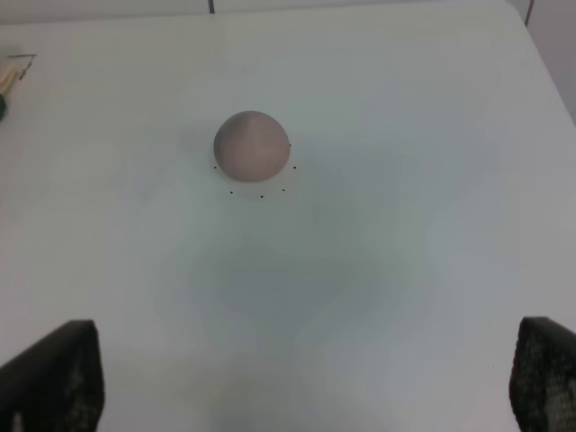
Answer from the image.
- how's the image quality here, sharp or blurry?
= It's a bit soft and hazy, but the main shapes are still clear.
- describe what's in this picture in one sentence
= A round, dull pinkish-brown object sits on a pale, mostly empty surface with a few tiny dark specks beside it, and dark gripper tips show at the lower left and right edges.
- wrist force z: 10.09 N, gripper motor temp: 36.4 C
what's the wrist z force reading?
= The wrist z force reads 10.09 N.
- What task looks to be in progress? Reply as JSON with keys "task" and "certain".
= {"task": "possibly approaching a round brownish-pink object on a pale surface", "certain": false}
- Which is closer: point (62, 317), point (393, 180)?
= point (62, 317)
